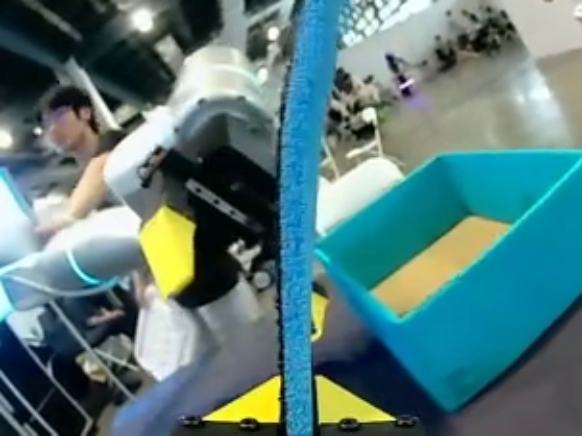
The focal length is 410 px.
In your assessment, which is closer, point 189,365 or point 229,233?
point 229,233

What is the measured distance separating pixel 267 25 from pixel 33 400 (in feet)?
23.529

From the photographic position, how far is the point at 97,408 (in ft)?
10.327

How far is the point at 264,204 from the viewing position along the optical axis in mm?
285

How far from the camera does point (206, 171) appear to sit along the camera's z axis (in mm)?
268

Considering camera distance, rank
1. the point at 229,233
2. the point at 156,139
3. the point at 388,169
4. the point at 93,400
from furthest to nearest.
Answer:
the point at 93,400, the point at 388,169, the point at 156,139, the point at 229,233

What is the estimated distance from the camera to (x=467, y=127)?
419.5 centimetres

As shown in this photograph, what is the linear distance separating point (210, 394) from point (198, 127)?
0.578 metres

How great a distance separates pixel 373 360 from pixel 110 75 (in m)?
7.863

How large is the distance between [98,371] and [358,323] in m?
3.963

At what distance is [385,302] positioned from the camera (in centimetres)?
65.0

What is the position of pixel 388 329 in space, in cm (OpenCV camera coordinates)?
(9.9, 11.2, 38.9)

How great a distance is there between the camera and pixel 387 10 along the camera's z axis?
22.574ft

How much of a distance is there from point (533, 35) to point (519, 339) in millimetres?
6318

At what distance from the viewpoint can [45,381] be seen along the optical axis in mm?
2624

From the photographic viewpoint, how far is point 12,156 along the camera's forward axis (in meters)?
6.049

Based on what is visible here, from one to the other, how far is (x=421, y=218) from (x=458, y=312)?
38.4 centimetres

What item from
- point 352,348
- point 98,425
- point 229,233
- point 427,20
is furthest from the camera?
point 427,20

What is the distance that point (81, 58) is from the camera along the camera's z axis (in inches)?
236.71

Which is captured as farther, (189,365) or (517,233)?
(189,365)

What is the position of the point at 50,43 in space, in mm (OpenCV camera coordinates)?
(-3887, -2846, 5266)

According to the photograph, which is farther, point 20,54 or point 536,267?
point 20,54

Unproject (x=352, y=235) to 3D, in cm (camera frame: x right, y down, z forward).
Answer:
(10.5, 2.9, 68.7)
